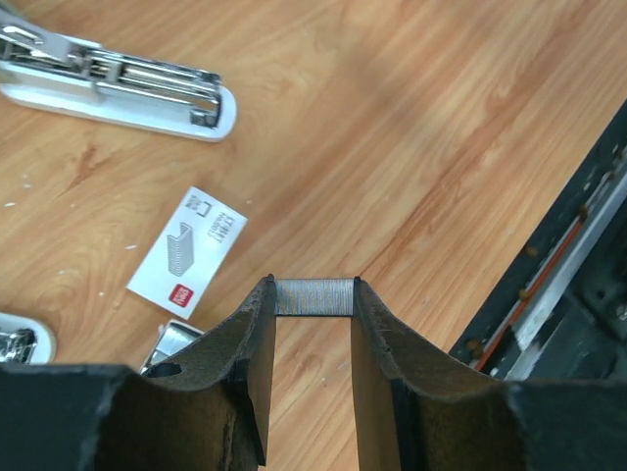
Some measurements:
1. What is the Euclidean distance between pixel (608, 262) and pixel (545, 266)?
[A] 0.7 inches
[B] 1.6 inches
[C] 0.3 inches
B
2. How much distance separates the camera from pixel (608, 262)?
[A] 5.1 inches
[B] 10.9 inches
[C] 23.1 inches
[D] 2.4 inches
B
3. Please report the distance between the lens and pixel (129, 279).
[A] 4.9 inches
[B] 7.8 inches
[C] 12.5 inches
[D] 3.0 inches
B
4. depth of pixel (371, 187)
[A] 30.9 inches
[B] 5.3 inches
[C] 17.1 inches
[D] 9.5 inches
D
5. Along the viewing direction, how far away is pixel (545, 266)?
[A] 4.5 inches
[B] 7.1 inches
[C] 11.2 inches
C
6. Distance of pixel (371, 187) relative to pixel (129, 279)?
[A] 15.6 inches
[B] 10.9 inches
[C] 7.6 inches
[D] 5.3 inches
D
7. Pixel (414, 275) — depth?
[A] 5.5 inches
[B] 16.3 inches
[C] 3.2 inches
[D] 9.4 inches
D
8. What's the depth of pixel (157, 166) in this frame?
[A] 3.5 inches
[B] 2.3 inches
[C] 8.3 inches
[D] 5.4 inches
C
